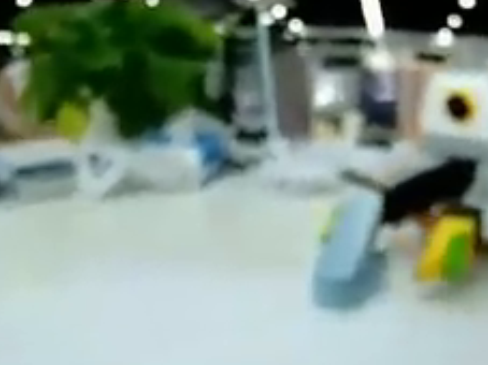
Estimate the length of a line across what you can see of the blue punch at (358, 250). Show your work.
Physical size ≈ 3.1 cm
Opposite edges: (321, 250), (379, 250)
Size in the image = 379 − 321 = 58 px
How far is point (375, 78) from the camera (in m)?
6.16
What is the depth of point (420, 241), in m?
0.38
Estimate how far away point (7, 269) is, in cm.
26.7
